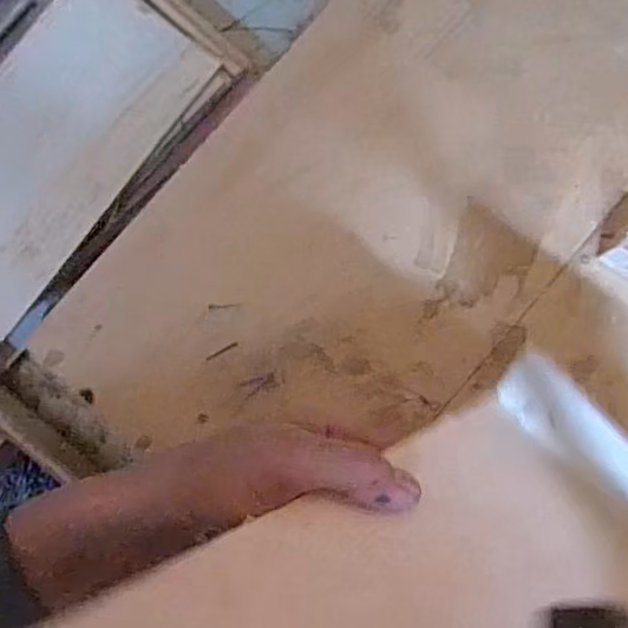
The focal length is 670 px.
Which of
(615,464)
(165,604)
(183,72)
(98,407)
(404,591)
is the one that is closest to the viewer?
(165,604)

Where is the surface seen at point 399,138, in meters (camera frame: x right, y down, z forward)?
(0.052, -0.106, 0.421)

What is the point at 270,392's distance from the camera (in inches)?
15.48

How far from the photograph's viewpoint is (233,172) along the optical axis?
16.36 inches

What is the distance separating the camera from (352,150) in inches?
16.57

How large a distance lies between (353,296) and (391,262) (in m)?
0.031

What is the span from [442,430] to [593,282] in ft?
0.587

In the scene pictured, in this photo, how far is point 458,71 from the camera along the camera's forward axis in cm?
42.8

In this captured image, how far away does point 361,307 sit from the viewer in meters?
0.402

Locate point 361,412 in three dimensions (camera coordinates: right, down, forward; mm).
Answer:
(28, 58, 390)

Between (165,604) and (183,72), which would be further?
(183,72)

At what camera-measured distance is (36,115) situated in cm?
47.1

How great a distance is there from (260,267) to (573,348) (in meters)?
0.191

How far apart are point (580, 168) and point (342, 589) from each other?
0.308 meters

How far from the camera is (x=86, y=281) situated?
1.310 feet

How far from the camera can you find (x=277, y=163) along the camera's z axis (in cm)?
41.9

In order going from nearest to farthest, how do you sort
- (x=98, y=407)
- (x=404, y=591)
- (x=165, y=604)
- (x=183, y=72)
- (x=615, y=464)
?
(x=165, y=604) → (x=404, y=591) → (x=615, y=464) → (x=98, y=407) → (x=183, y=72)

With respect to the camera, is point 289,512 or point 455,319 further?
point 455,319

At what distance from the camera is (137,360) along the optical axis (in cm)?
39.5

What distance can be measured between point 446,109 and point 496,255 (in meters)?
0.096

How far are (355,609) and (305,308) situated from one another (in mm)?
217

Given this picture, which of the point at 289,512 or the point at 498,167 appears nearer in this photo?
the point at 289,512

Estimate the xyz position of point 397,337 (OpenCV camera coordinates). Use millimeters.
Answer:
(49, 14, 398)
